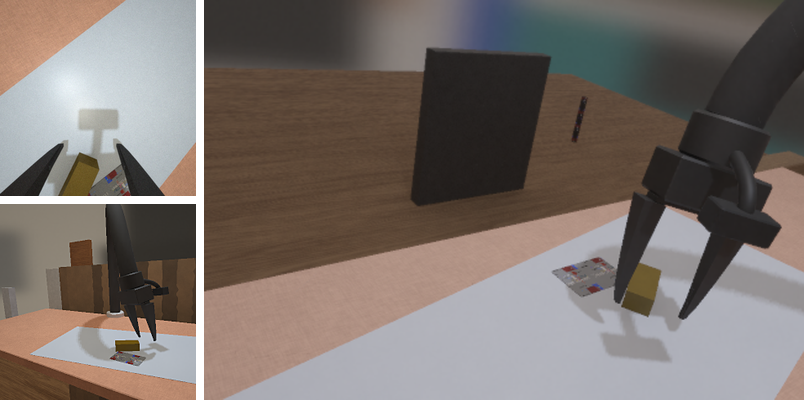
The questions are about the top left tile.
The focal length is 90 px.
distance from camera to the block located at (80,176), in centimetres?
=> The depth is 12.4 centimetres.
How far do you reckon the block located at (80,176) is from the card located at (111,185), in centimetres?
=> Around 6.6 centimetres.
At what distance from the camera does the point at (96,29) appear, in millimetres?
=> 157 millimetres, roughly.
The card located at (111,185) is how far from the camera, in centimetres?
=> That's 15.3 centimetres.
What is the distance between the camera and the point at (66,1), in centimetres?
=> Maybe 15.1 centimetres.
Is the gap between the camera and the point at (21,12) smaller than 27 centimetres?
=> yep
